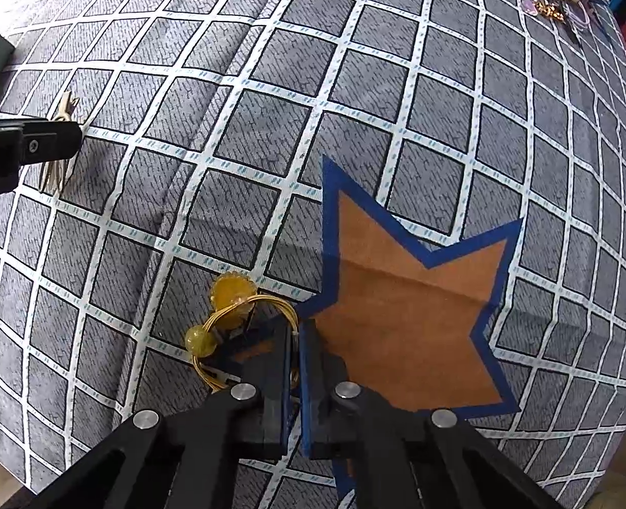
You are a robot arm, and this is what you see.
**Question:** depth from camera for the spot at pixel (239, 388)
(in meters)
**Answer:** 0.078 m.

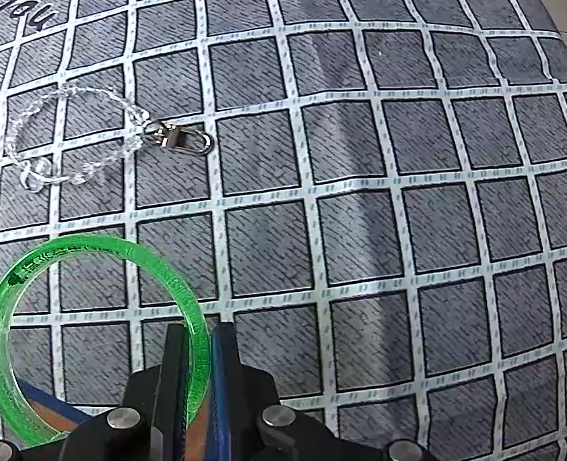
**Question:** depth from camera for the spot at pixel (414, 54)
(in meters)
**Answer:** 0.196 m.

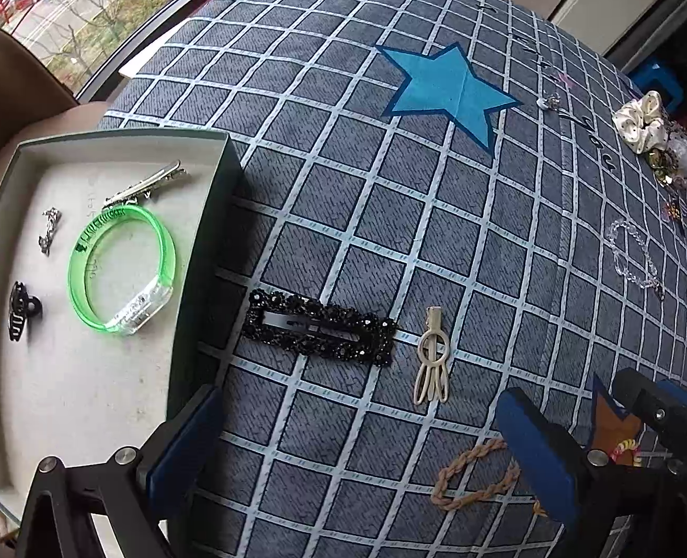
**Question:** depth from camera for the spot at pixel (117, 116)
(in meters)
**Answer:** 0.188 m.

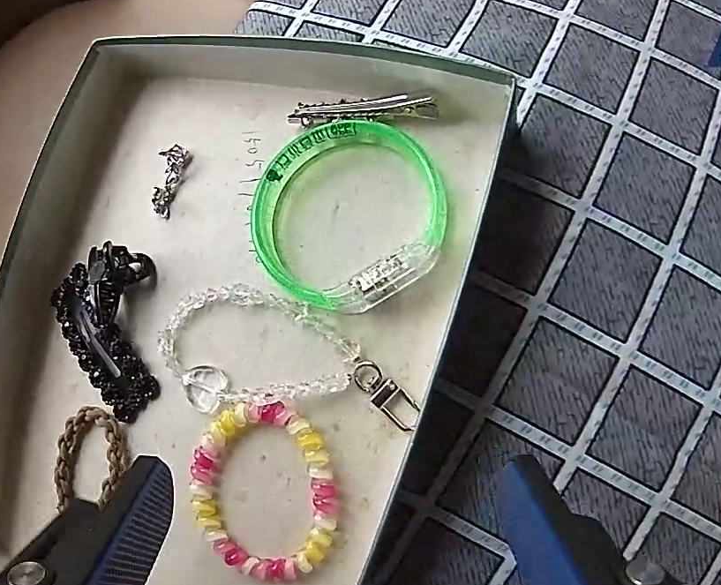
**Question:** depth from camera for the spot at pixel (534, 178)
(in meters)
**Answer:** 0.206 m.

